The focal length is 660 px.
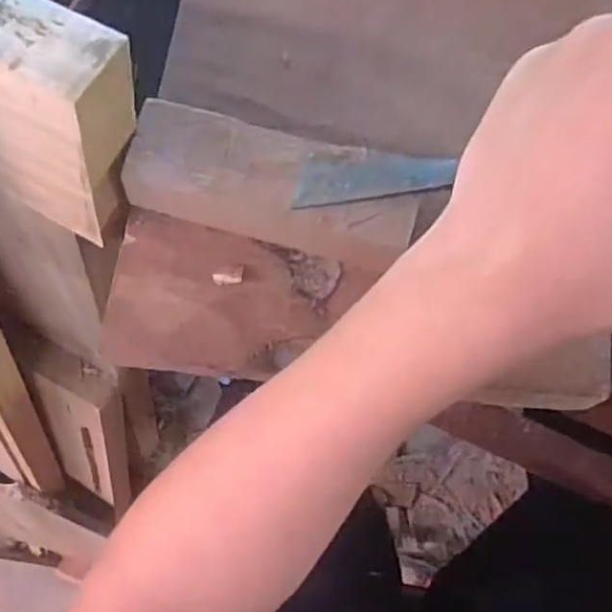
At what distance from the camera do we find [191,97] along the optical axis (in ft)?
1.127

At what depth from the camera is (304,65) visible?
0.355m

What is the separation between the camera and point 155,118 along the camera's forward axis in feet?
1.002

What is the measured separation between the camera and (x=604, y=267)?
19.2 centimetres

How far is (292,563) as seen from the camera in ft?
0.826

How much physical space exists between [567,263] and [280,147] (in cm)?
15.0

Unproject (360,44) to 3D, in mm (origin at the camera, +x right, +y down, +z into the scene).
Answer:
(22, -129, 363)

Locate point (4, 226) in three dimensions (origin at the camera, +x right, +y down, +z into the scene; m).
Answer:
(-0.185, -0.048, 0.381)

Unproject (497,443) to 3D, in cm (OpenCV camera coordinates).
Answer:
(15.5, 12.1, 58.6)

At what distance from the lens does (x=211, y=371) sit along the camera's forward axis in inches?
12.12

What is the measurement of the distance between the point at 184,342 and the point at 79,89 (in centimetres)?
11.9

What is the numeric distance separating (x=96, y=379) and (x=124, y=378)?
25 mm

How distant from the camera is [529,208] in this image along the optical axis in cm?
20.0

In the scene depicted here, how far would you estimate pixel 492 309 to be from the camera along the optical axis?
20.3 centimetres

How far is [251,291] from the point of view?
0.317 metres

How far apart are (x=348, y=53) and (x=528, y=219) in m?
0.195
